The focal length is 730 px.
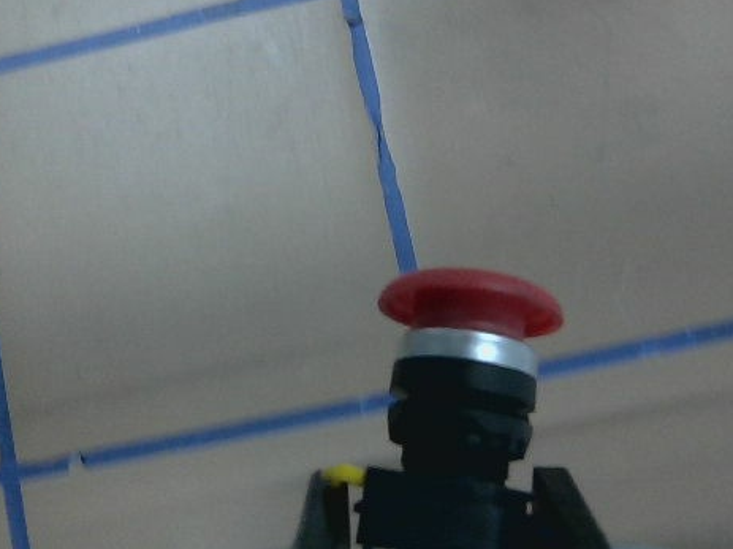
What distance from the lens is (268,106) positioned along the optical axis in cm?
41.1

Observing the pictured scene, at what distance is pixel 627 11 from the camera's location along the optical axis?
388 millimetres

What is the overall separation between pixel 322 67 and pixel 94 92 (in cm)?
13.4

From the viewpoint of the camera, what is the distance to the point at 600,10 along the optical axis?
39.0cm

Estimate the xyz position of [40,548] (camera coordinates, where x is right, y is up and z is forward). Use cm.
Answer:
(-17.8, -15.0, 41.1)

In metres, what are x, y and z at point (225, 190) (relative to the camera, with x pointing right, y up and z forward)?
(-0.079, 0.047, 0.411)

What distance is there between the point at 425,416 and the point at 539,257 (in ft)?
0.827

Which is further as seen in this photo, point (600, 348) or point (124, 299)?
point (124, 299)

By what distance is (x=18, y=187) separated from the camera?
0.427 meters

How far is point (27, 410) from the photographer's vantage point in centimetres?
41.7

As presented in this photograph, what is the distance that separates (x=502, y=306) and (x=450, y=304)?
11 mm

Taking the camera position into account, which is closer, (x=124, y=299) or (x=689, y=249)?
(x=689, y=249)

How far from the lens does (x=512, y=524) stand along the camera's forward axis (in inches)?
5.59

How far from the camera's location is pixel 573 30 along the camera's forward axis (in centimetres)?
39.2

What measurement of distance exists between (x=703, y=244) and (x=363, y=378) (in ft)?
0.631

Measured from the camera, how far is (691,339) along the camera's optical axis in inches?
14.72

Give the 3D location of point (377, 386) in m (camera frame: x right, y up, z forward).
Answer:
(0.006, -0.060, 0.393)

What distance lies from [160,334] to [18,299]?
87mm

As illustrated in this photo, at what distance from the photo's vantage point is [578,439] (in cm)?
37.8

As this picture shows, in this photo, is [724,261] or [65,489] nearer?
[724,261]

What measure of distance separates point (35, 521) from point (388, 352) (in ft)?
0.708
